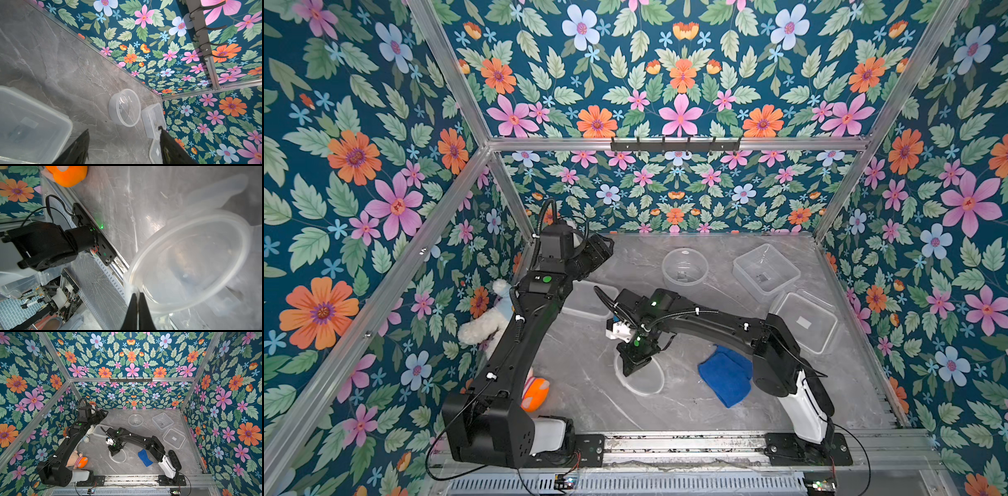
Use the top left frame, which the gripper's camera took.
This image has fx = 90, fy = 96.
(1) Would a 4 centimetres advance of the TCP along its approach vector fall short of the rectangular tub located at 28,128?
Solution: Yep.
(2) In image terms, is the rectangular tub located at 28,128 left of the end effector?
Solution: Yep.
